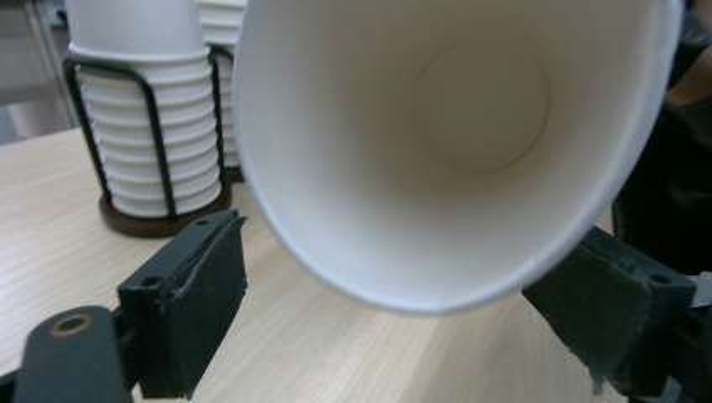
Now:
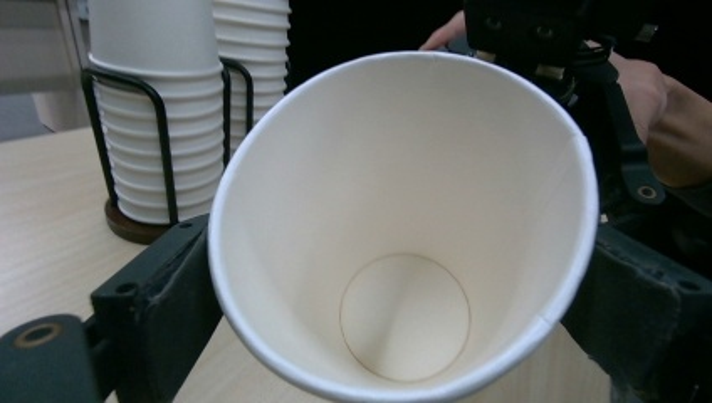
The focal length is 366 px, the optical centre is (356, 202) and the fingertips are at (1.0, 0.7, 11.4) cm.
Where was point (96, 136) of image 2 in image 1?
[85, 132]
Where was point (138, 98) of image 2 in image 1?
[126, 85]
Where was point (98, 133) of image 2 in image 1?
[86, 129]
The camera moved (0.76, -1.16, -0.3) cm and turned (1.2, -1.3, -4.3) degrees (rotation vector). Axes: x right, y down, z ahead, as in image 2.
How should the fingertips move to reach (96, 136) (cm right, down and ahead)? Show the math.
Match in image 1: (85, 132)
Lens distortion: small, but there's too little parallax to triangulate reliably
Estimated depth ≈ 26.4 cm
Right of the camera ≈ -19.0 cm
Down from the camera ≈ -4.8 cm
Offset = (right, down, depth) − fingertips = (-19.0, -4.8, 26.4) − (1.0, 0.7, 11.4) = (-20.0, -5.5, 15.0) cm
If I closed now, would that point be between the fingertips? no
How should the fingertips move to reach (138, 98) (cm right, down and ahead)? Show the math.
Match in image 1: (126, 85)
Lens distortion: small
Corrected for the turn = (126, 85) rotated by (-1.2, 1.3, 4.3) degrees = (148, 79)
Shift in y = 79 − 98 = -19 px
Pixels from centre = 79 − 202 = -123 px
Depth = (focal length × move down − pixels from centre × move ahead) / shift = (366 × (-1.16) − (-123) × (-0.3)) / (-19) = (-424.56 − 36.9) / (-19) = -461.46 / (-19) = 24.3 cm
Right of the camera ≈ -14.6 cm
Down from the camera ≈ -7.0 cm
Offset = (right, down, depth) − fingertips = (-14.6, -7.0, 24.3) − (1.0, 0.7, 11.4) = (-15.6, -7.7, 12.9) cm
If I closed now, would that point be between the fingertips? no
